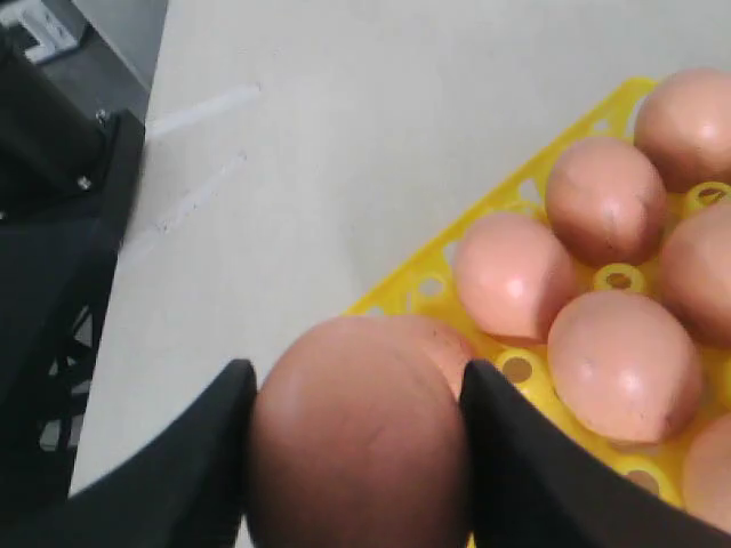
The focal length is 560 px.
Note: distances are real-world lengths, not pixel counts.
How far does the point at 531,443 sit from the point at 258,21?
495 millimetres

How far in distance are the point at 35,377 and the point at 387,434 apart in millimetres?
313

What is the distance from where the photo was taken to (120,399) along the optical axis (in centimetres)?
30.4

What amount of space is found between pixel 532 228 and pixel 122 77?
7.796 feet

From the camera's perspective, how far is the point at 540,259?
193 millimetres

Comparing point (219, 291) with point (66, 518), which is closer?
point (66, 518)

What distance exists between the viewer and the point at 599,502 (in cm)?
7.0

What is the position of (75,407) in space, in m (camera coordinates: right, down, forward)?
(-0.168, 0.091, 0.332)

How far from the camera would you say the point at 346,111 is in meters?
0.384

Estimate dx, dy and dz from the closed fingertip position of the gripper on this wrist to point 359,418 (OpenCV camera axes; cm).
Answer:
(0.0, -0.5, -3.1)

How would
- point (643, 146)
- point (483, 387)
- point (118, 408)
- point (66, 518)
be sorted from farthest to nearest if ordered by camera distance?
point (118, 408) > point (643, 146) > point (483, 387) > point (66, 518)

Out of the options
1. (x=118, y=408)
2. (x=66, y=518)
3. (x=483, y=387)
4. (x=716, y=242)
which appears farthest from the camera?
(x=118, y=408)

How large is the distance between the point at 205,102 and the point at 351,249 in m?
0.222

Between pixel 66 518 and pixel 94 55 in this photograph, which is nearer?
pixel 66 518

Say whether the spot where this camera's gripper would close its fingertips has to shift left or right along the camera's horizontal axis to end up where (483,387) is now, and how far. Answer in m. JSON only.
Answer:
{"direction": "right", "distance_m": 0.022}

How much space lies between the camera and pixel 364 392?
9.2 cm

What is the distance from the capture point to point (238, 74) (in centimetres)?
46.1

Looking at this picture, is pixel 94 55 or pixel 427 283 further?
pixel 94 55

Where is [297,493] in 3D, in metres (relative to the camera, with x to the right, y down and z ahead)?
(-0.010, 0.037, 0.086)

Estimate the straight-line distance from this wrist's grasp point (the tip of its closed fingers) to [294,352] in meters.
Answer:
0.025

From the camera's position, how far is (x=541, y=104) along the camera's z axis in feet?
1.070

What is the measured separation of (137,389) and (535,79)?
28.8cm

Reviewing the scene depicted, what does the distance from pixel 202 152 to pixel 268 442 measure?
1.156 ft

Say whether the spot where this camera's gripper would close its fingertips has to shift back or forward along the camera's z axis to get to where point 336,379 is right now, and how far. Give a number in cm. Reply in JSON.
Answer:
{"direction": "back", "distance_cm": 2.7}

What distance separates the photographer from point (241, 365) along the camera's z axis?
112 millimetres

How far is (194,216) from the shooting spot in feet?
1.225

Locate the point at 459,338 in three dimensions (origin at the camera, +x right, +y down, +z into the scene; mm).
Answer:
(34, 31, 201)
